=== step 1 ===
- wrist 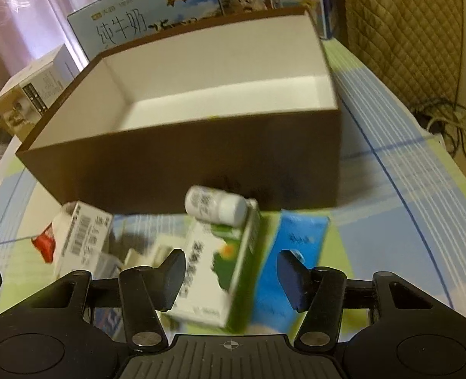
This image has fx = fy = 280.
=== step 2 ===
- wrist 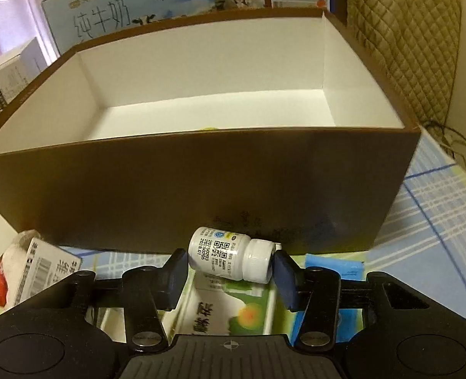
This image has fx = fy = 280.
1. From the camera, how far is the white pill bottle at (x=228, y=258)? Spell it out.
Fourteen centimetres
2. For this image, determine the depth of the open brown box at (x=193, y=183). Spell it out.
Sixteen centimetres
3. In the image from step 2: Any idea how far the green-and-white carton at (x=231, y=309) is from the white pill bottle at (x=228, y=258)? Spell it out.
Four centimetres
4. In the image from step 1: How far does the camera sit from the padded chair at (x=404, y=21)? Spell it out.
Fifty-two centimetres
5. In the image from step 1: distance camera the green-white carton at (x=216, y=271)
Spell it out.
Twenty-two centimetres
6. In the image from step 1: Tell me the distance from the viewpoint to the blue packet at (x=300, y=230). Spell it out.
Twenty-five centimetres
